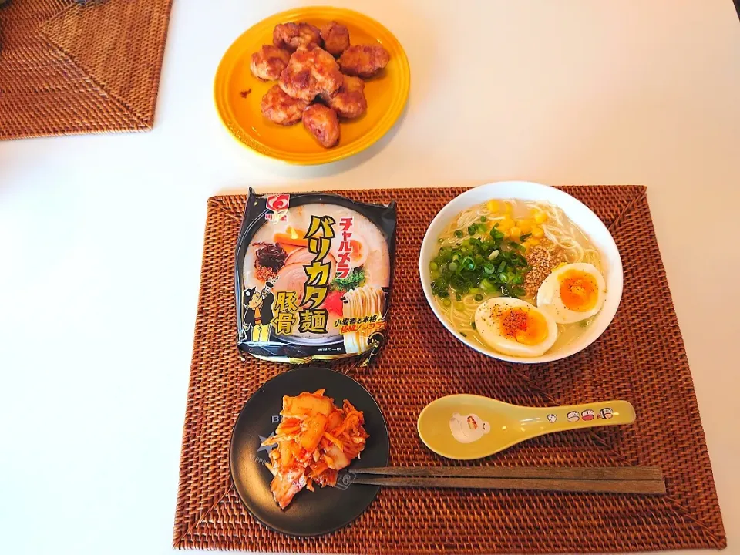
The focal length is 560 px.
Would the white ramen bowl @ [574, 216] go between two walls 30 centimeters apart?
yes
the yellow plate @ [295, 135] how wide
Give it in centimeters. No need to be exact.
roughly 19 centimeters
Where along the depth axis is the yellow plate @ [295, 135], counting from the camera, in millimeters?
roughly 535 millimeters
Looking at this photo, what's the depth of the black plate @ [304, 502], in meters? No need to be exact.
roughly 0.40 meters
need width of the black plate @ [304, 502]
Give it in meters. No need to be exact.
roughly 0.12 meters
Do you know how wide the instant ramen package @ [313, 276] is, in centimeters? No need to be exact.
roughly 13 centimeters
